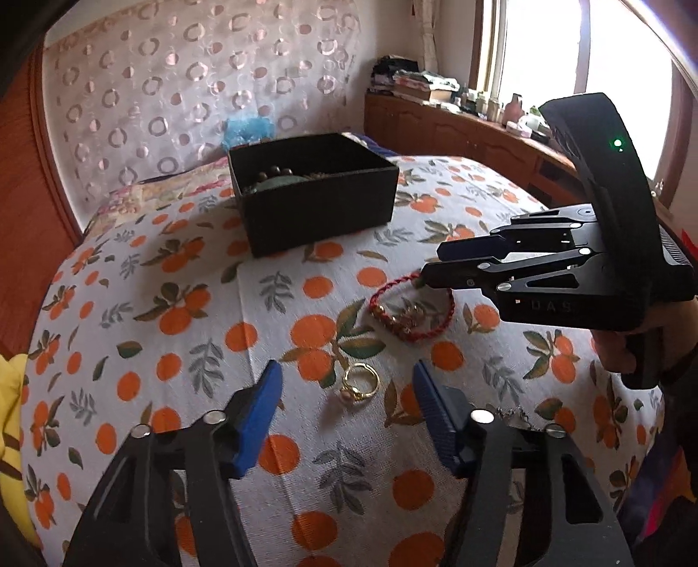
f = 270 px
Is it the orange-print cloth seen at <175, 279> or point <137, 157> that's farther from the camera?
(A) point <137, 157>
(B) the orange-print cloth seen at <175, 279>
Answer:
A
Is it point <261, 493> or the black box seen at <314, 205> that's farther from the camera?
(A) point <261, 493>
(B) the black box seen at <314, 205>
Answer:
B
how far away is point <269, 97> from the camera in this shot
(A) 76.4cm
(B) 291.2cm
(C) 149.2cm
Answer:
C
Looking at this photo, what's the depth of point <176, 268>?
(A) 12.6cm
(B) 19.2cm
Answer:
B
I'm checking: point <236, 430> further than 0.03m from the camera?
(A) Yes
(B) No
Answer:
A
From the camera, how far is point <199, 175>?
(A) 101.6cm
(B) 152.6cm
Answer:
A
